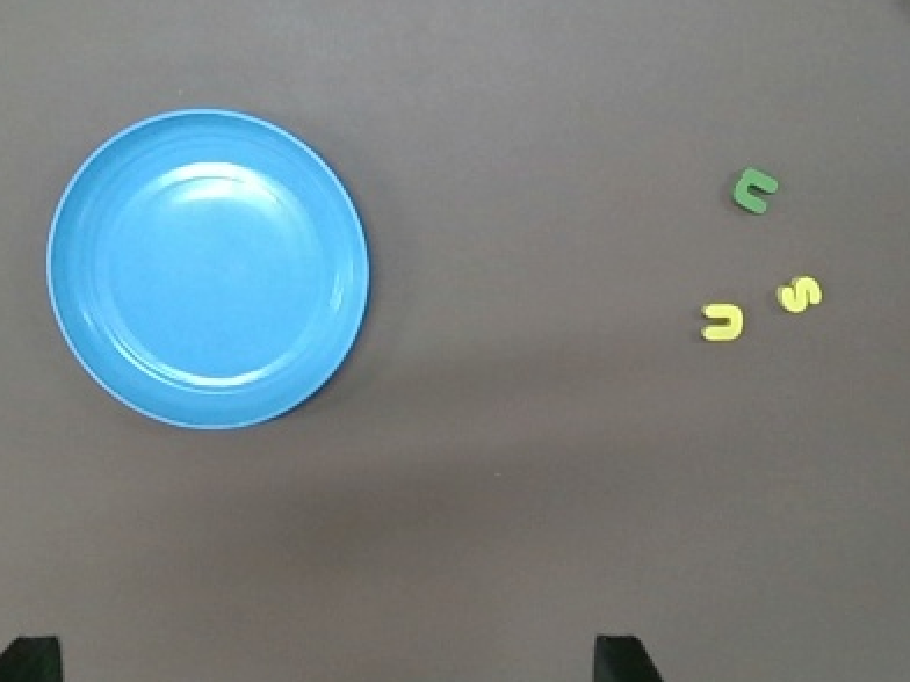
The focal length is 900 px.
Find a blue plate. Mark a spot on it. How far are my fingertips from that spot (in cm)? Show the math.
Where the fingertips would meet: at (331, 656), depth ≈ 16.4 cm
Blue plate: at (207, 265), depth ≈ 56.9 cm
Forward = object depth − fingertip depth = 56.9 − 16.4 = 40.5 cm
Right of the fingertips ≈ -10.3 cm
Down from the fingertips ≈ -9.4 cm
Distance = √(forward² + right² + down²) = √(40.5² + (-10.3)² + (-9.4)²) = 42.8 cm
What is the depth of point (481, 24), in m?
0.552
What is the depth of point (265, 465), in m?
0.596
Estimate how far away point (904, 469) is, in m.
0.596
